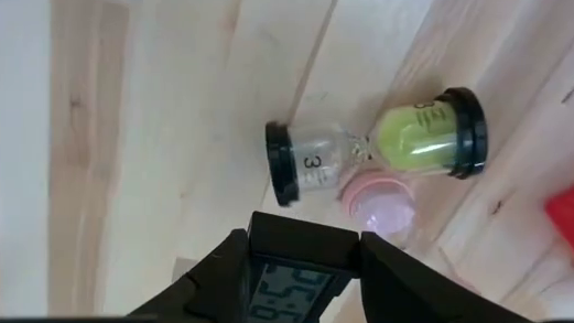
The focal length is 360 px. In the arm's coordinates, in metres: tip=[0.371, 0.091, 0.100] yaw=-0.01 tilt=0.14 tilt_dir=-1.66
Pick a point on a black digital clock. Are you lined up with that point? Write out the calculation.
Black digital clock: at (305, 260)
Spot straight below the gripper: (305, 246)
Gap right in the picture ≈ 0.000 m
Gap up in the picture ≈ 0.002 m
Picture right, in the arm's axes = (cos(yaw), sin(yaw)) = (cos(-0.01), sin(-0.01)) = (1.000, -0.010)
Picture up, in the arm's axes = (-sin(yaw), cos(yaw)) = (0.010, 1.000)
Move = gap right × picture right + gap up × picture up = 0.000 × (1.000, -0.010) + 0.002 × (0.010, 1.000) = (0.000, 0.002) m
Goal = tip + move = (0.371, 0.091) + (0.000, 0.002) = (0.371, 0.093) m
Length of the move = √(0.000² + 0.002²) = 0.002 m
Lined up (within 0.02 m)? 0.002 < 0.02, so yes
